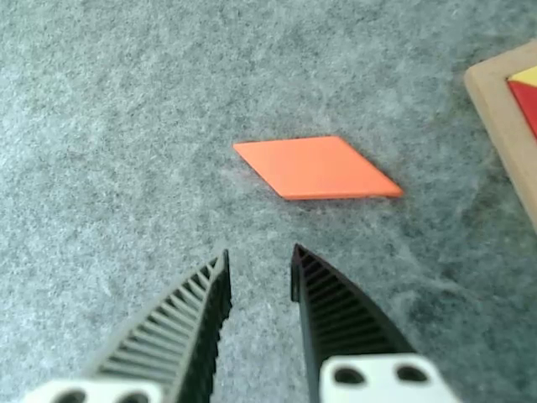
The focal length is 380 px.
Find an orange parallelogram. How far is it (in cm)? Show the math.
Pixel: (318, 168)
Edges: (316, 137), (319, 199)
Apparent size = sqrt((319 - 316)**2 + (199 - 137)**2) = 62 px
Physical size ~ 2.5 cm
Distance from the camera = focal length * physical size / apparent size = 380 * 2.5 / 62 = 15.3 cm
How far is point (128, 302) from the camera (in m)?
0.17
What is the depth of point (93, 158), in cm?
19.8
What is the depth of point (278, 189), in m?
0.15
